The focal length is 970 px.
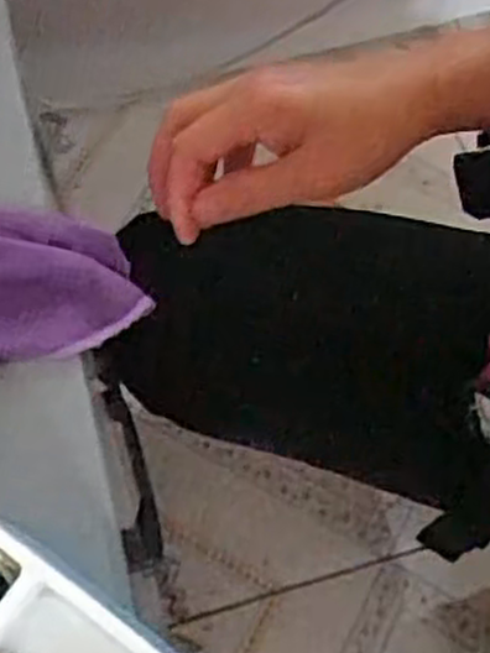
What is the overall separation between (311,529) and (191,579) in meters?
0.110

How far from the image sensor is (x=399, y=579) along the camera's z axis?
0.851m

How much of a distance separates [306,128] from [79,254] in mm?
124

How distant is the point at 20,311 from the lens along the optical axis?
1.470 ft

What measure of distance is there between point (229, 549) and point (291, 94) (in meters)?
0.519

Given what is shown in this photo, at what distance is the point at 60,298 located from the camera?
1.491 feet

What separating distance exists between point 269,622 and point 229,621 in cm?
3.3

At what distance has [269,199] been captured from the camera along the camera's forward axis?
437 mm

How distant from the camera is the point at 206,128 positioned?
43.5cm

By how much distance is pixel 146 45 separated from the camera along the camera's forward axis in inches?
32.95

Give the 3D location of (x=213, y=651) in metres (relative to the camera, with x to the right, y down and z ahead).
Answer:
(-0.027, 0.267, 0.842)

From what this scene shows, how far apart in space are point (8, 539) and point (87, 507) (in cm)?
14.3

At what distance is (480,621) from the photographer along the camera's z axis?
84.0 cm

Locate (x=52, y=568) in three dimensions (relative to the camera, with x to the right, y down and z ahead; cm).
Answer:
(-5.9, 7.3, 30.8)

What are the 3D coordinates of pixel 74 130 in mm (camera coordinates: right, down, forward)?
(-174, -200, 971)

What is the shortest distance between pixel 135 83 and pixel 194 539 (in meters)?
0.413

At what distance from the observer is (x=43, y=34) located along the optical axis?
0.819 m

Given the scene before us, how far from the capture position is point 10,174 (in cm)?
49.8
